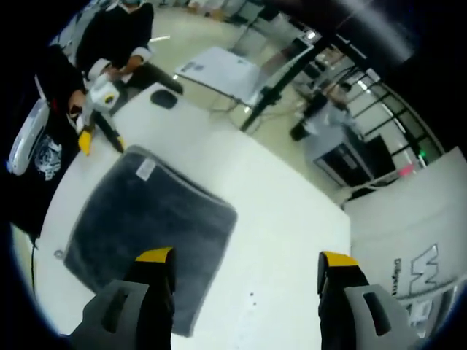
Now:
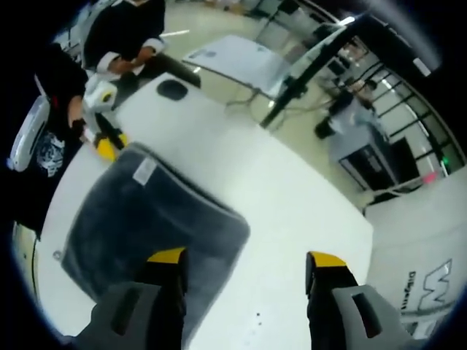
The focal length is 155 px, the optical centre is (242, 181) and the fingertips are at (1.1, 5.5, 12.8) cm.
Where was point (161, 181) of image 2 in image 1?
[161, 177]
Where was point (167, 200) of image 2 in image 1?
[166, 193]
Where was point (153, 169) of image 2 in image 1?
[153, 167]
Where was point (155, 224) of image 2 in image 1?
[158, 213]
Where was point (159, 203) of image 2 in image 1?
[160, 196]
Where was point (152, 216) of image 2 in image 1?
[155, 206]
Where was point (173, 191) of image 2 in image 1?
[171, 185]
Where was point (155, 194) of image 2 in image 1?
[156, 188]
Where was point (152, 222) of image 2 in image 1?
[155, 212]
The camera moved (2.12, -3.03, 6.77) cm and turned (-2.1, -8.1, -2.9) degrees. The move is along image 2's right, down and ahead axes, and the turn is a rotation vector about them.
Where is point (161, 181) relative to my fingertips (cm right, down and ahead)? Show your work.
In image 1: (161, 177)
Lens distortion: small
Corrected for the turn = (161, 177) rotated by (2.1, 8.1, 2.9) degrees = (187, 168)
Shift in x = 187 − 161 = 26 px
Pixels from centre = 187 − 242 = -55 px
Depth = (focal length × move right − pixels from centre × move ahead) / shift = (155 × 2.12 − (-55) × 6.77) / 26 = (328.6 − (-372.35)) / 26 = 700.95 / 26 = 27.0 cm
Right of the camera ≈ -15.7 cm
Down from the camera ≈ -0.1 cm
Offset = (right, down, depth) − fingertips = (-15.7, -0.1, 27.0) − (1.1, 5.5, 12.8) = (-16.8, -5.6, 14.2) cm
Is that point where the fingertips would close? no
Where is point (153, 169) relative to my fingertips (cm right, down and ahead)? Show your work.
In image 1: (153, 167)
Lens distortion: large, but it mostly cancels out here
Corrected for the turn = (153, 167) rotated by (2.1, 8.1, 2.9) degrees = (181, 159)
Shift in x = 181 − 153 = 28 px
Pixels from centre = 181 − 242 = -61 px
Depth = (focal length × move right − pixels from centre × move ahead) / shift = (155 × 2.12 − (-61) × 6.77) / 28 = (328.6 − (-412.97)) / 28 = 741.57 / 28 = 26.5 cm
Right of the camera ≈ -17.3 cm
Down from the camera ≈ -2.4 cm
Offset = (right, down, depth) − fingertips = (-17.3, -2.4, 26.5) − (1.1, 5.5, 12.8) = (-18.4, -7.9, 13.7) cm
Is that point where the fingertips would close? no
